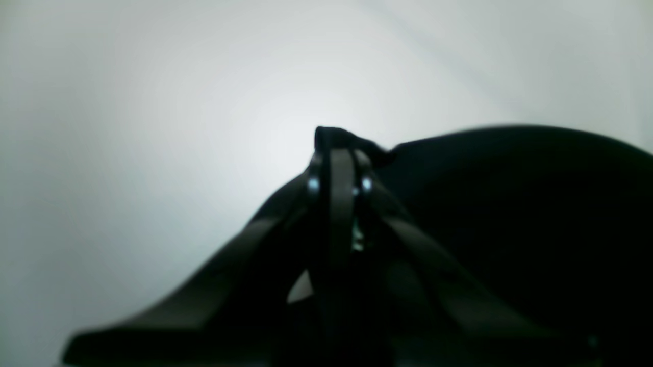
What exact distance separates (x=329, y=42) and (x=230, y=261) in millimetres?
186

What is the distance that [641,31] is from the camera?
225 mm

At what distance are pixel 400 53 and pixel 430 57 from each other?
0.023 meters

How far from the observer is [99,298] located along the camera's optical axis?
0.506ft

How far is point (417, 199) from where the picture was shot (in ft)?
0.561

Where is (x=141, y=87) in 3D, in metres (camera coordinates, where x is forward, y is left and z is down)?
(0.186, 0.129, -0.067)

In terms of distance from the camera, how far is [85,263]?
0.158 meters

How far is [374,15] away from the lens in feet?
0.692

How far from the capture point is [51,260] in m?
0.157

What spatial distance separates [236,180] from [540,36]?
255 millimetres

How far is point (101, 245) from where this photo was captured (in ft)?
0.528

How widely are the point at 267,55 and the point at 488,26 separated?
0.173 m

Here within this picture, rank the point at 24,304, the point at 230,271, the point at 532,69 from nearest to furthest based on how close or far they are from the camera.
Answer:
the point at 230,271 < the point at 24,304 < the point at 532,69

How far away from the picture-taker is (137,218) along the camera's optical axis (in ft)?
0.543

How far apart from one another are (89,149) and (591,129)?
1.110 ft

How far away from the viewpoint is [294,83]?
0.193 meters

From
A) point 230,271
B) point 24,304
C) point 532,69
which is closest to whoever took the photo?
point 230,271

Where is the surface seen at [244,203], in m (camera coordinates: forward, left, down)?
(0.171, 0.054, 0.010)

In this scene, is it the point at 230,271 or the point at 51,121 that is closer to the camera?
the point at 230,271

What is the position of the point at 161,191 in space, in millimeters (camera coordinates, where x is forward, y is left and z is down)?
(170, 105, 3)

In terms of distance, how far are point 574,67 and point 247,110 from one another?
25.0 centimetres

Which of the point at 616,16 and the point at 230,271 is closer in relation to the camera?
the point at 230,271

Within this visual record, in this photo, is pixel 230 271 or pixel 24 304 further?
pixel 24 304
